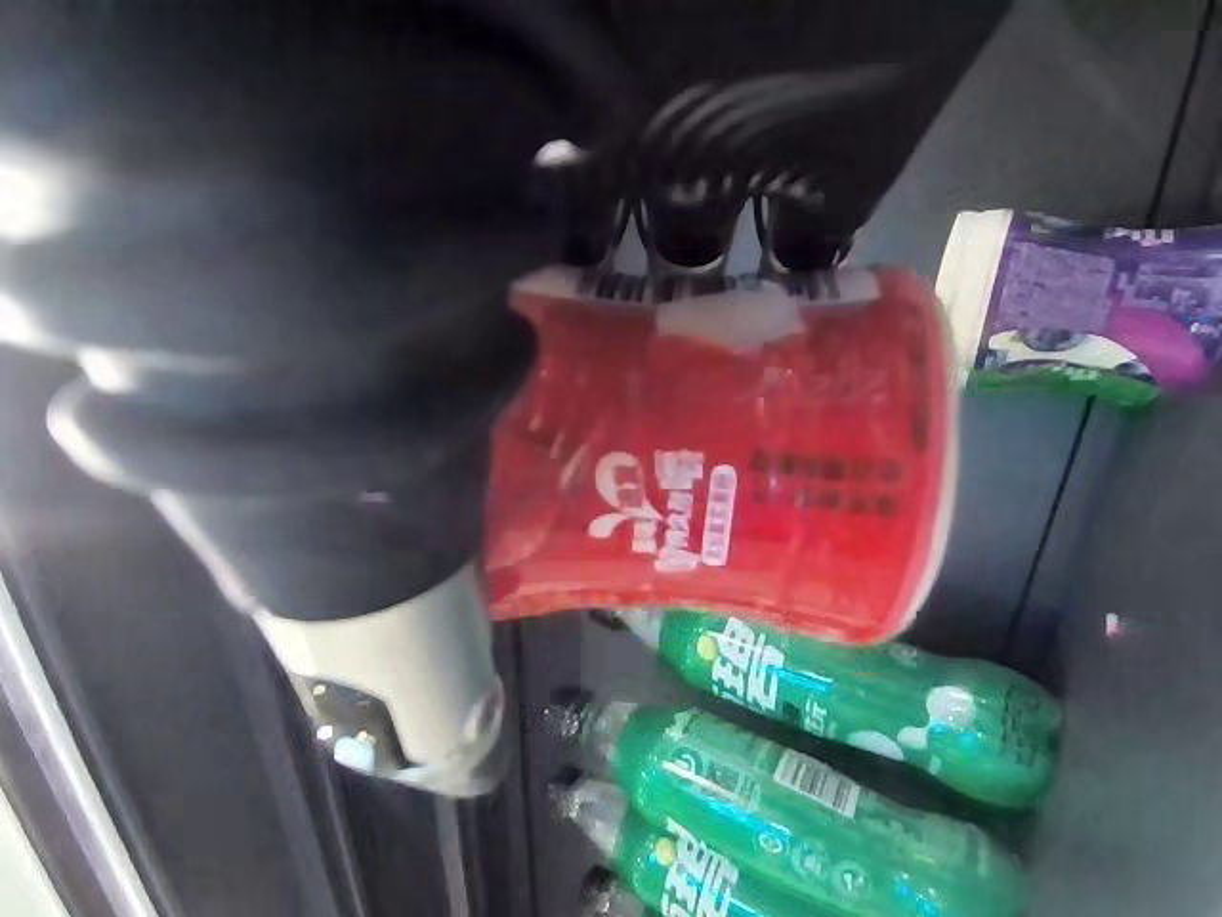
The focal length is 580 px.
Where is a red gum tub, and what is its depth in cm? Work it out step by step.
Location: (728, 478)
Edges: (714, 611), (735, 291)
Apparent span = sqrt((735 - 714)^2 + (611 - 291)^2) = 321 px
Real span: about 4.9 cm
Depth = focal length * real span / apparent span = 580 * 4.9 / 321 = 8.9 cm
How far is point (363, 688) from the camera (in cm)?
6.7
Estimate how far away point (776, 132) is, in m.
0.065
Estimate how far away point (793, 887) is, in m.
0.238
